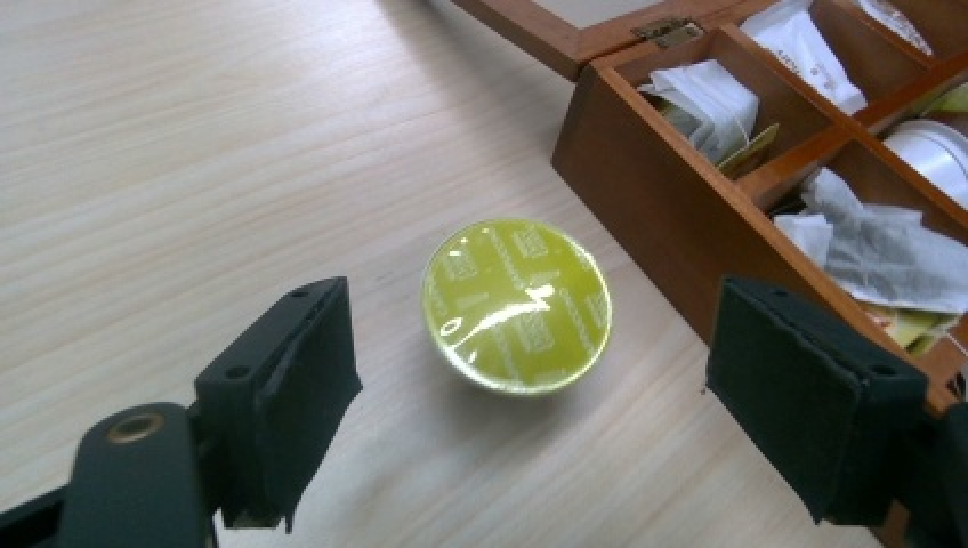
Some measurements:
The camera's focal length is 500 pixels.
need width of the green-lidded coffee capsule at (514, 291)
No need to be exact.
Maybe 5 centimeters.
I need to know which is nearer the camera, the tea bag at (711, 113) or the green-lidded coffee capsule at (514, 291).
The green-lidded coffee capsule, I think.
